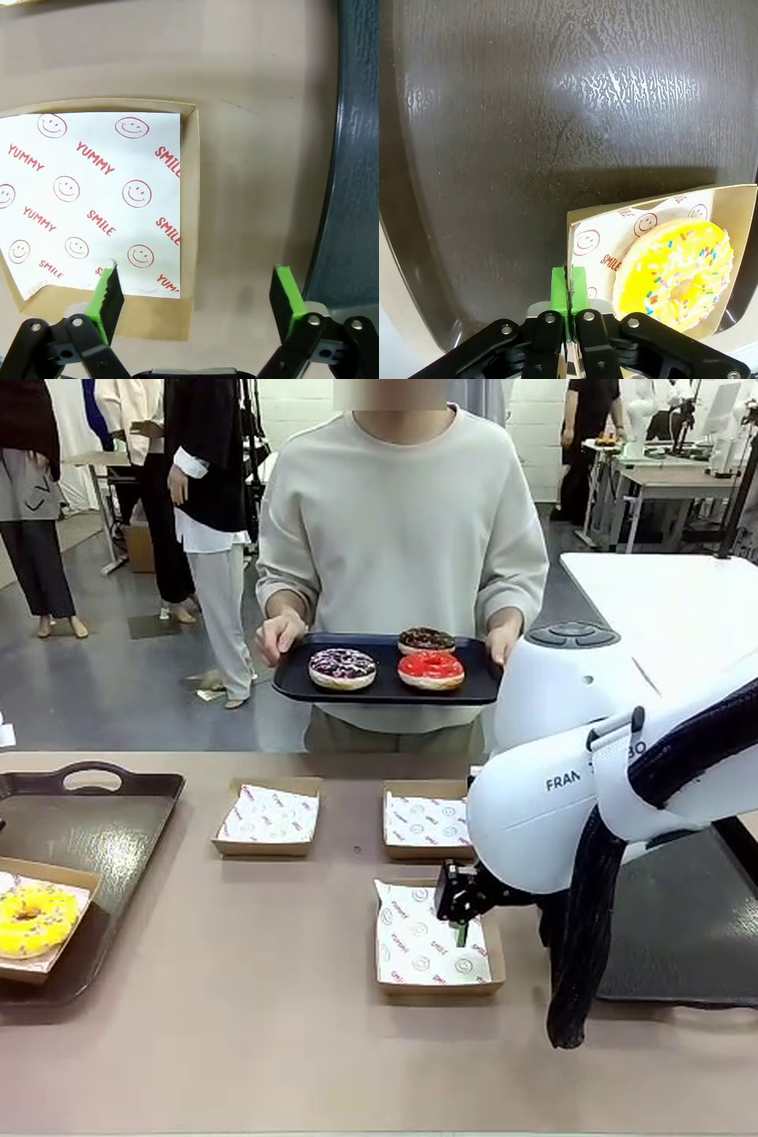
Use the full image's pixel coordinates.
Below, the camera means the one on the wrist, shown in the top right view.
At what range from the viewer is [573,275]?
0.133 m

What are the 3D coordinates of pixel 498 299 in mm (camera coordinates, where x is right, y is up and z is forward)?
(-60, -94, 228)

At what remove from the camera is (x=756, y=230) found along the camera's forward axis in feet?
0.668

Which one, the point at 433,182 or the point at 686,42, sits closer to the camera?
the point at 686,42

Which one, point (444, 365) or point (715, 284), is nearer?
point (444, 365)

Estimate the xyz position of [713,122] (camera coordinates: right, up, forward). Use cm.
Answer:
(10.0, 4.7, 17.7)

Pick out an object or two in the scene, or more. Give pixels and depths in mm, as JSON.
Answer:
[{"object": "paper-lined cardboard box", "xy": [739, 237], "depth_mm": 180}, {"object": "yellow-iced donut", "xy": [676, 272], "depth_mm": 166}]

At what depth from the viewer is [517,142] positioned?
0.175m

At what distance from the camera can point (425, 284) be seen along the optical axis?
0.204 m

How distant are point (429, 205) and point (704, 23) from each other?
225 millimetres

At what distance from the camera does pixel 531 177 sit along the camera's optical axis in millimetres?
185

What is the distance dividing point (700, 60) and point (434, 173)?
19.1cm

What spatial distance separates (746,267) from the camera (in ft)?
0.714

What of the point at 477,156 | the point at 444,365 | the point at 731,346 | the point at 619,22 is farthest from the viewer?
the point at 731,346

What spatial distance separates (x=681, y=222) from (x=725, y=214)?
45 mm

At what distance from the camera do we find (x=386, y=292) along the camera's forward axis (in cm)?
21.9

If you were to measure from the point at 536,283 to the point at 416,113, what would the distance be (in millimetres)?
156

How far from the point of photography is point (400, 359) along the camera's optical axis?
0.866 ft
